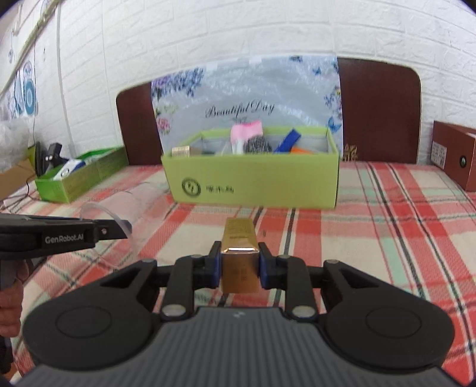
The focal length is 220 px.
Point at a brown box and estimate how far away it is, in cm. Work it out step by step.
Position in the image: (240, 251)
Edge pixels: (222, 255), (258, 255)
Span in the image = 258 - 222 = 36 px
True span ~ 2.0 cm
Depth = focal length * true span / span in the image = 220 * 2.0 / 36 = 12.2 cm
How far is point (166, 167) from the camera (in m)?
0.357
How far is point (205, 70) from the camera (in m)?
0.477
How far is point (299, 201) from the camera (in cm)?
31.8
